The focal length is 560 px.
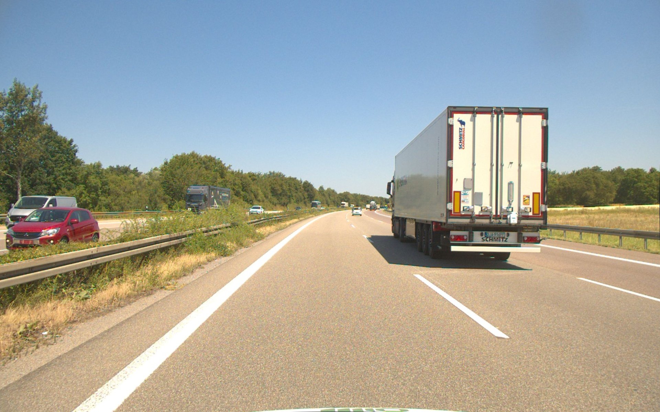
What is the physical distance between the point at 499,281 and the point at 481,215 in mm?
1918

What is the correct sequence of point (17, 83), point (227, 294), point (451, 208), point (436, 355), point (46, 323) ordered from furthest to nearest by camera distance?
point (17, 83)
point (451, 208)
point (227, 294)
point (46, 323)
point (436, 355)

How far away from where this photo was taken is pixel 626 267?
49.9ft

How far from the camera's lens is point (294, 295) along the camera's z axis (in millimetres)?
9621

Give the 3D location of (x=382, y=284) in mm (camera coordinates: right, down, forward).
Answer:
(931, 1532, 10948)

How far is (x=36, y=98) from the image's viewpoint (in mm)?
46202

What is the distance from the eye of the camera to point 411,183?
2161 cm

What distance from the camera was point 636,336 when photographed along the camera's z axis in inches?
267

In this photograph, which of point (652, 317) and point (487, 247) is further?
point (487, 247)

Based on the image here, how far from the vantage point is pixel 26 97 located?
4576 centimetres

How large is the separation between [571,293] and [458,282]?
2.19 meters

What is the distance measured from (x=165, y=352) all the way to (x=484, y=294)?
5978 millimetres

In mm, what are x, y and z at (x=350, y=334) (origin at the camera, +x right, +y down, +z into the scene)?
(176, 1505, 6650)

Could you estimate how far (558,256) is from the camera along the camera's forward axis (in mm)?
18410

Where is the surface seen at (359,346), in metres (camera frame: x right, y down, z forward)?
(0.26, 1.51, 6.09)

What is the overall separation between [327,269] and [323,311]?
5.49 metres

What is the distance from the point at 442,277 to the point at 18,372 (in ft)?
29.3

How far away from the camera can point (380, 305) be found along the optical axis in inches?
345

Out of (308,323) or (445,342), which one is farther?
(308,323)

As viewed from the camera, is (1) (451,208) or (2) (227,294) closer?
(2) (227,294)

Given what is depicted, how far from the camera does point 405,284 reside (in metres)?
11.0

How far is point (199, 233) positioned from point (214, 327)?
10.7 m

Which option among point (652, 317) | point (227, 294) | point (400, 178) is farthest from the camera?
point (400, 178)
